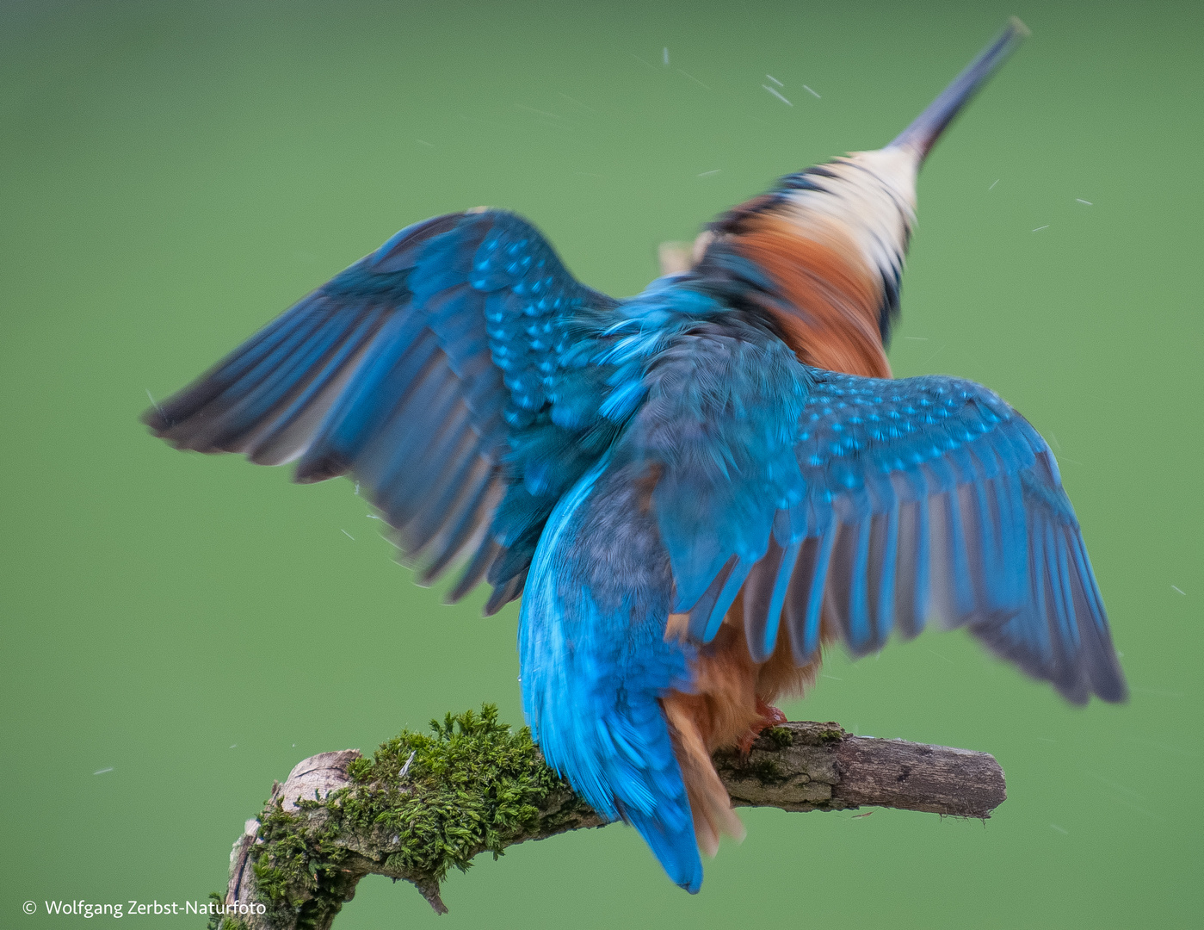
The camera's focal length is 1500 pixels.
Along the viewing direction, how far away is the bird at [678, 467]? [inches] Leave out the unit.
9.8

